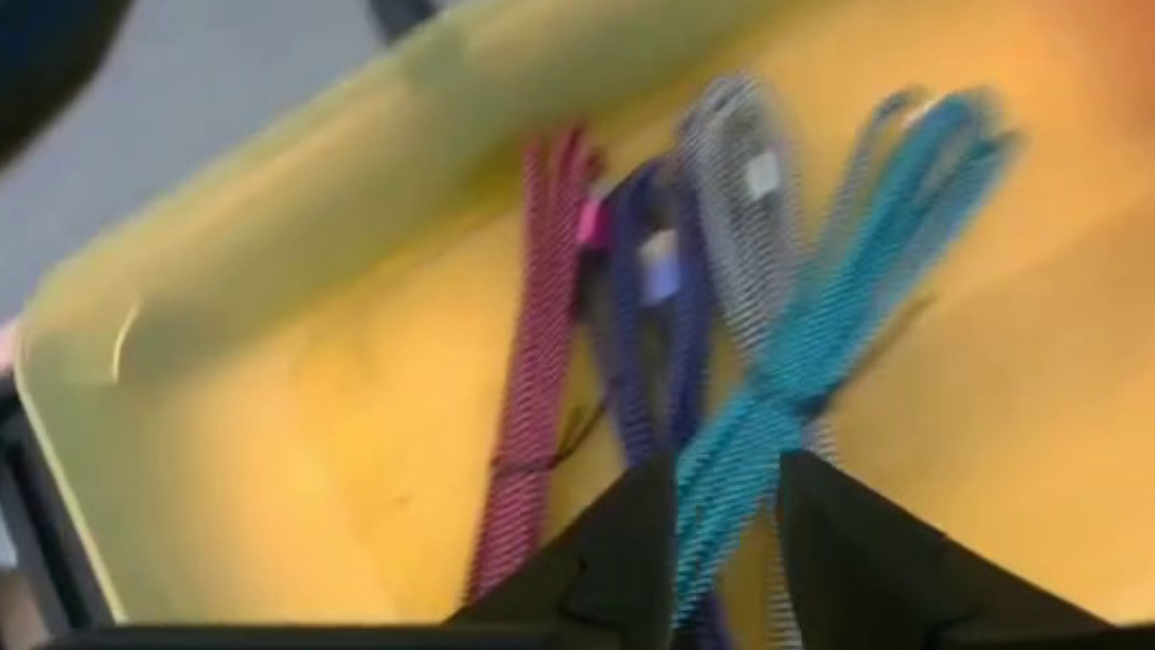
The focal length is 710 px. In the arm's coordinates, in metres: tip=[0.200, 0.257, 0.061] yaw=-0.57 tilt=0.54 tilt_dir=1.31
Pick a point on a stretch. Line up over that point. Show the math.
Stretch: pixel (723, 488)
Going straight down, the gripper lands at: (750, 485)
Offset right in the image ≈ -0.006 m
Offset up in the image ≈ 0.000 m
Image right, in the arm's axes = (cos(yaw), sin(yaw)) = (cos(-0.57), sin(-0.57)) = (0.842, -0.540)
Image up, in the arm's axes = (-sin(yaw), cos(yaw)) = (0.540, 0.842)
Move = offset right × image right + offset up × image up = -0.006 × (0.842, -0.540) + 0.000 × (0.540, 0.842) = (-0.005, 0.003) m
New position = tip + move = (0.200, 0.257) + (-0.005, 0.003) = (0.195, 0.260) m
Length of the move = √((-0.005)² + 0.003²) = 0.006 m
Already lined up (within 0.02 m)? 0.006 < 0.02, so yes
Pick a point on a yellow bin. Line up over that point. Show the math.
Yellow bin: pixel (220, 247)
Going straight down, the gripper lands at: (750, 485)
Offset right in the image ≈ -0.116 m
Offset up in the image ≈ 0.053 m
Image right, in the arm's axes = (cos(yaw), sin(yaw)) = (cos(-0.57), sin(-0.57)) = (0.842, -0.540)
Image up, in the arm's axes = (-sin(yaw), cos(yaw)) = (0.540, 0.842)
Move = offset right × image right + offset up × image up = -0.116 × (0.842, -0.540) + 0.053 × (0.540, 0.842) = (-0.069, 0.107) m
New position = tip + move = (0.200, 0.257) + (-0.069, 0.107) = (0.131, 0.364) m
Length of the move = √((-0.069)² + 0.107²) = 0.127 m
Already lined up (within 0.02 m)? 0.127 ≥ 0.02, so no
